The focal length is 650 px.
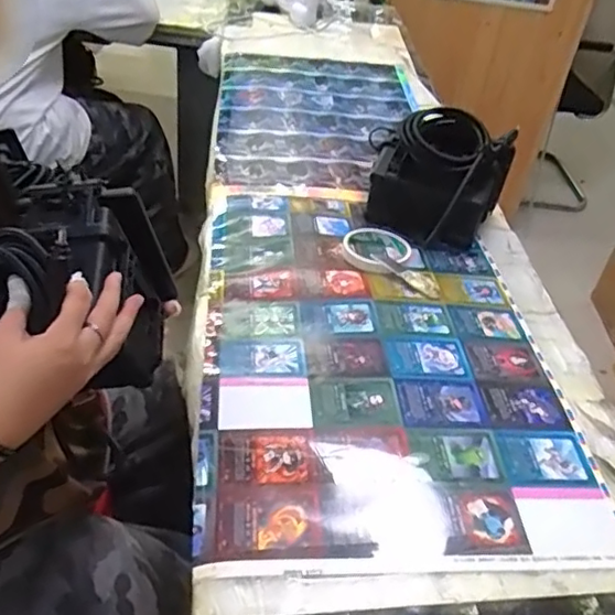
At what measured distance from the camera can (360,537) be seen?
1.805 ft

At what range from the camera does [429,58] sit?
1914 mm

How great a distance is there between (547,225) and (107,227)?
2014mm

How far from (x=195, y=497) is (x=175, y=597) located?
0.176 meters

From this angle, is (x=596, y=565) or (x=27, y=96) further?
(x=27, y=96)

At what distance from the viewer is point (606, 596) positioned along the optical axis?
20.94 inches

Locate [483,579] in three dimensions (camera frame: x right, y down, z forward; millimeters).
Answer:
(144, 222, 533)

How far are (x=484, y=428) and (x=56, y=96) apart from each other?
1196 mm

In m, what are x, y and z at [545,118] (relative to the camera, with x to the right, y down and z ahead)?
(0.730, -0.581, 2.004)

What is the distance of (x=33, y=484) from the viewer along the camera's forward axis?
64.6cm

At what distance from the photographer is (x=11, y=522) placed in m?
0.619

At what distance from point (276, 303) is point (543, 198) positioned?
71.76 inches

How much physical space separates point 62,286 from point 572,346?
1.893 ft

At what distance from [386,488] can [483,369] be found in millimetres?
200

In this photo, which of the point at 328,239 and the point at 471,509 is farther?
the point at 328,239

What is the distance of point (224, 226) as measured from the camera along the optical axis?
34.76 inches

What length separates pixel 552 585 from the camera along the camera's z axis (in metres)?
0.535

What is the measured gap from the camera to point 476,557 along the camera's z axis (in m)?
0.549

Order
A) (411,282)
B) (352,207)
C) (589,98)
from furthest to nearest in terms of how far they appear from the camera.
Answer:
(589,98) > (352,207) > (411,282)

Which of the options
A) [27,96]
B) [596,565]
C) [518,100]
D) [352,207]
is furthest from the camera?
[518,100]

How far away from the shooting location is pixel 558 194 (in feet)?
7.791

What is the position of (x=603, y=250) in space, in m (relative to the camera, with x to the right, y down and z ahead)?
(1.074, -0.206, 2.366)
